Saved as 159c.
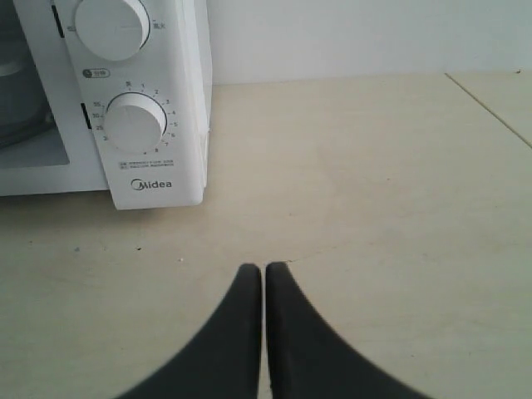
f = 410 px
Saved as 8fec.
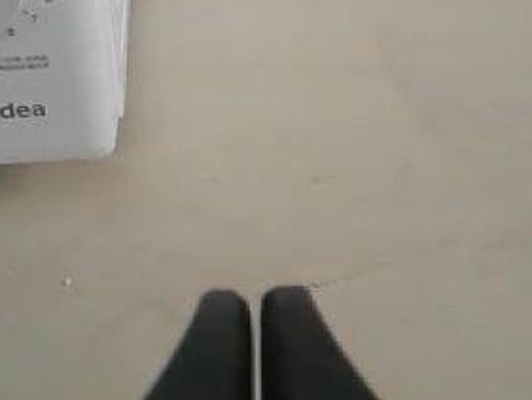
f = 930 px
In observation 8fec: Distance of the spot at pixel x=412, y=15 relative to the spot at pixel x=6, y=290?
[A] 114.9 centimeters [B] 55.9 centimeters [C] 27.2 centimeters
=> [C] 27.2 centimeters
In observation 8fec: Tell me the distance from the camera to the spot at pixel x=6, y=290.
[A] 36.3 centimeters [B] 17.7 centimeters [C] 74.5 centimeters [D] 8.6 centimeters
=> [A] 36.3 centimeters
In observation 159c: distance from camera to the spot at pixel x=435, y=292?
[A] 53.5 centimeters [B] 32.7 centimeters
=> [B] 32.7 centimeters
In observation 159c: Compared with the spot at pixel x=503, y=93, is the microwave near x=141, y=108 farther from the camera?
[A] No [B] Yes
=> [A] No
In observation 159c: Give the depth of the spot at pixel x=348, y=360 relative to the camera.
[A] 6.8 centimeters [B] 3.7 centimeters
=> [A] 6.8 centimeters
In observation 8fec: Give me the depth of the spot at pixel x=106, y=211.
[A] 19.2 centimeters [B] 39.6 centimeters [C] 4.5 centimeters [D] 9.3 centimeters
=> [B] 39.6 centimeters
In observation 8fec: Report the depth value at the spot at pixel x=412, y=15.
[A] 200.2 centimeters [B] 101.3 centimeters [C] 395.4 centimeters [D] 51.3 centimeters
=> [D] 51.3 centimeters
